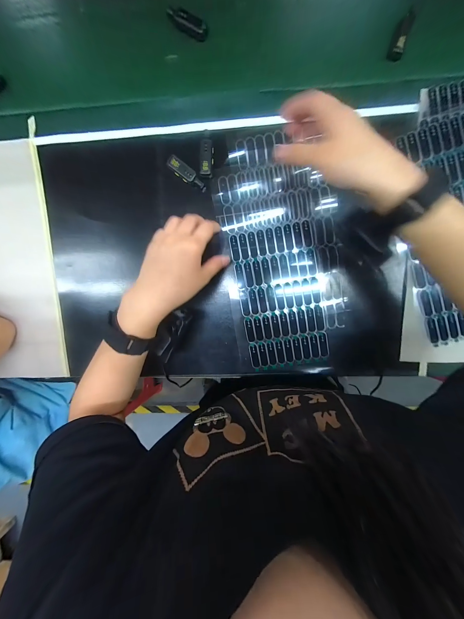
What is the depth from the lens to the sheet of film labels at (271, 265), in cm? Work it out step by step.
Edge pixels: (263, 133), (303, 370)
Real span across the line of sight ~ 35.2 cm
Span in the image = sqrt((303 - 263)**2 + (370 - 133)**2) = 240 px
Focal length ~ 220 px
Distance from the camera = focal length * real span / span in the image = 220 * 35.2 / 240 = 32.3 cm
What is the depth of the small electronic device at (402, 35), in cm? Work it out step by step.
Edge pixels: (410, 8), (392, 62)
Real span across the line of sight ~ 7.4 cm
Span in the image = sqrt((410 - 392)**2 + (62 - 8)**2) = 57 px
Distance from the camera = focal length * real span / span in the image = 220 * 7.4 / 57 = 28.6 cm
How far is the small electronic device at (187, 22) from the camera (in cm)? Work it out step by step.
Edge pixels: (166, 11), (208, 35)
Real span across the line of sight ~ 6.5 cm
Span in the image = sqrt((208 - 166)**2 + (35 - 11)**2) = 48 px
Distance from the camera = focal length * real span / span in the image = 220 * 6.5 / 48 = 29.8 cm
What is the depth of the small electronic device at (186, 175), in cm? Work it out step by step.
Edge pixels: (167, 159), (206, 189)
Real span across the line of sight ~ 6.8 cm
Span in the image = sqrt((206 - 167)**2 + (189 - 159)**2) = 49 px
Distance from the camera = focal length * real span / span in the image = 220 * 6.8 / 49 = 30.5 cm
